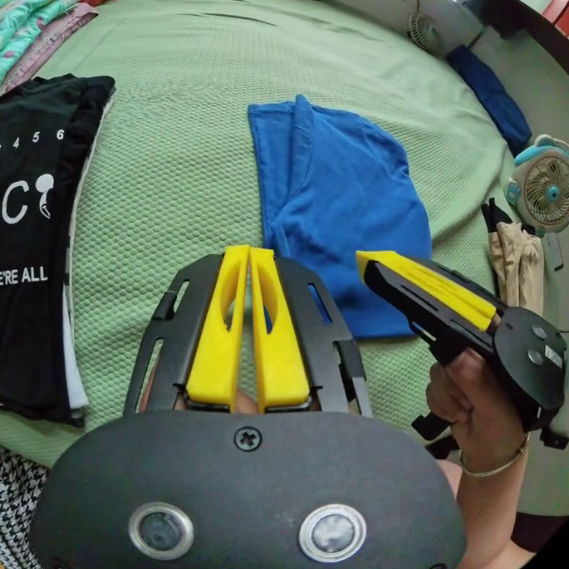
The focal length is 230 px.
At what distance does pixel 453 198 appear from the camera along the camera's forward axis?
38.8 centimetres

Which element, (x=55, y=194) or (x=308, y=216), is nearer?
(x=55, y=194)

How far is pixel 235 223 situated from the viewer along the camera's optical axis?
0.806ft

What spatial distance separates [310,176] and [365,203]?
0.288 ft

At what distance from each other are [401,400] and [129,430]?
13.08 inches

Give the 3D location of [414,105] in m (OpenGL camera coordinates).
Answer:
(0.358, 0.445, -0.443)

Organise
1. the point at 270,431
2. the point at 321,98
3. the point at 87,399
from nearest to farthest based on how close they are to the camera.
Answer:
1. the point at 270,431
2. the point at 87,399
3. the point at 321,98

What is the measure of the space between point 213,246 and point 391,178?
0.291 meters

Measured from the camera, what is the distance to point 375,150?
323 mm

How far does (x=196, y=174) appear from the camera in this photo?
23.6 centimetres

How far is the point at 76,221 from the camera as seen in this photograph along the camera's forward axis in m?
0.185

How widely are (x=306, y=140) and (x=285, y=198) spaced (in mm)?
94

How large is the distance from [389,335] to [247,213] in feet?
0.762

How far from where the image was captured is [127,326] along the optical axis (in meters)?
0.196

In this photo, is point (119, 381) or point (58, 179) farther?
point (119, 381)

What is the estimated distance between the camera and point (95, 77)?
0.159 metres

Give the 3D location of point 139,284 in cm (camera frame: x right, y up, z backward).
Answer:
(-14.5, -0.2, -20.5)

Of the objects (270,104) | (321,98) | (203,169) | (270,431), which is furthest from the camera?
(321,98)

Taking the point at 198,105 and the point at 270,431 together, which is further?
the point at 198,105

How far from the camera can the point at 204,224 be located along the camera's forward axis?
233 mm

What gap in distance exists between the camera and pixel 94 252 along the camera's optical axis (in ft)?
0.628

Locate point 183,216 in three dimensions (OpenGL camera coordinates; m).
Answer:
(-0.107, 0.072, -0.227)

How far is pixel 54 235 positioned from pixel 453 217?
56.0 centimetres
